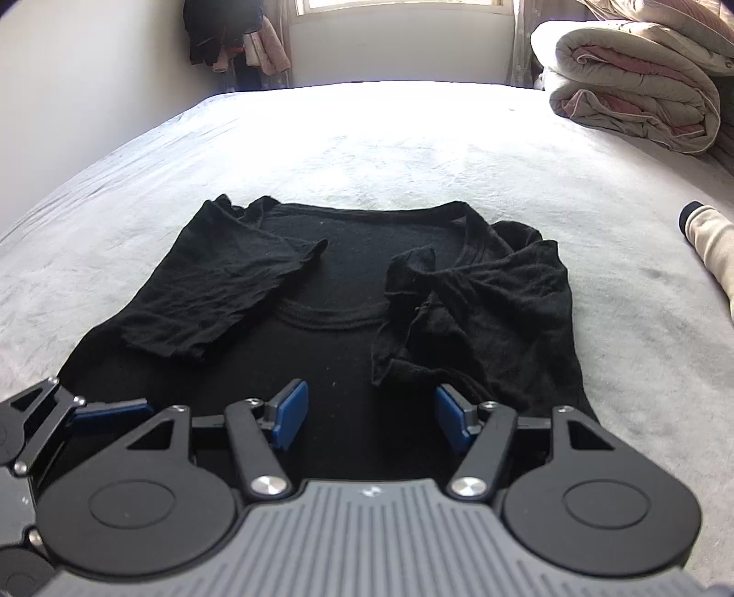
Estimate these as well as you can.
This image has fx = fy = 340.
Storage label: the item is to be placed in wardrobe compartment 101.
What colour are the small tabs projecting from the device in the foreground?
The small tabs are blue.
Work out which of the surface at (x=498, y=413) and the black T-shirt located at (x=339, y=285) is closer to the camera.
the surface at (x=498, y=413)
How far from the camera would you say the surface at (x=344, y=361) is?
18.3 centimetres
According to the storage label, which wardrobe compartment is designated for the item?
The label designates wardrobe compartment 101.
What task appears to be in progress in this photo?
A garment appears to be in the process of being folded on a flat, fabric-covered surface.
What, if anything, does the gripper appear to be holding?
The gripper does not clearly appear to be holding anything.
